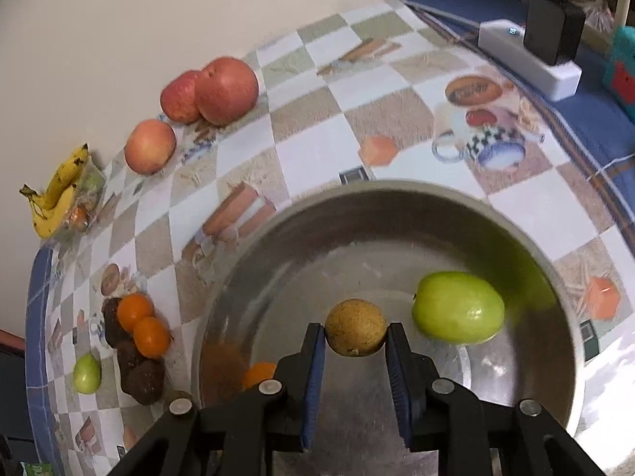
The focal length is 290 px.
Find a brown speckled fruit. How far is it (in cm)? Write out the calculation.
Location: (356, 328)
Edges: (324, 327), (386, 327)
Size in pixels = 386 − 324 = 62 px
Actual size ≈ 2.6 cm
Distance from the camera = focal length × actual size / size in pixels = 290 × 2.6 / 62 = 12.2 cm
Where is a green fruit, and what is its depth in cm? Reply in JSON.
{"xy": [457, 313], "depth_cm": 13.5}
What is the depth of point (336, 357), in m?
0.18
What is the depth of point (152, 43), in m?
0.26
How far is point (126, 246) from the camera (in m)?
0.27
